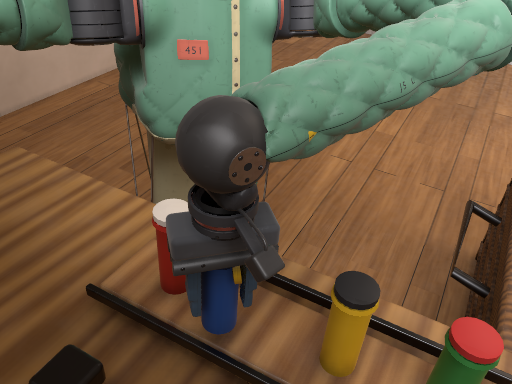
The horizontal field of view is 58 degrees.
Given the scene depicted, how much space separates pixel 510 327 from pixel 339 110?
85.7 cm

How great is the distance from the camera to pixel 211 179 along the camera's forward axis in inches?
15.26

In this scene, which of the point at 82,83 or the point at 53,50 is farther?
the point at 82,83

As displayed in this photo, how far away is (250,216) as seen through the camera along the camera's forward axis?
0.44m

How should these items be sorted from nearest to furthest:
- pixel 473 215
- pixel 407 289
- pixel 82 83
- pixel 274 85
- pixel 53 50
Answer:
pixel 274 85 → pixel 407 289 → pixel 473 215 → pixel 53 50 → pixel 82 83

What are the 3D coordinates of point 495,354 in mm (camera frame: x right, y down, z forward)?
(221, 150, 424)

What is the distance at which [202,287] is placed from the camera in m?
0.52

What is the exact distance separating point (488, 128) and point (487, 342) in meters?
3.06

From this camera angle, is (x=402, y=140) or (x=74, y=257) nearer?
(x=74, y=257)

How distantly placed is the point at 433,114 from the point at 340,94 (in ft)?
10.15

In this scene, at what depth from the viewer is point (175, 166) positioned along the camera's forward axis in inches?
54.36

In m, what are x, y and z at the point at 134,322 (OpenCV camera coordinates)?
(-0.165, 0.178, 0.625)

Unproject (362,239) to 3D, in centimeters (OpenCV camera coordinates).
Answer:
(48.6, 21.7, 209.8)

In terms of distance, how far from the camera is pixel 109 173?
7.880 feet

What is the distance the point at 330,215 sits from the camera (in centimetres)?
222.8

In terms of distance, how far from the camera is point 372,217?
2235 mm

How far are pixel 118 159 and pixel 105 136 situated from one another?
27.9 centimetres

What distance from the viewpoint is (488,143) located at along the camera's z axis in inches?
115.62

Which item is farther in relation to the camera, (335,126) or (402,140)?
(402,140)

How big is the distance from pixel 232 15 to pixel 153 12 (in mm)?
162

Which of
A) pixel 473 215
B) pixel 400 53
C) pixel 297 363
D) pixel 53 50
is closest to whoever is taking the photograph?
pixel 400 53

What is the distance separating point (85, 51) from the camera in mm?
3246

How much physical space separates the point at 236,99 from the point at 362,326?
0.27 meters
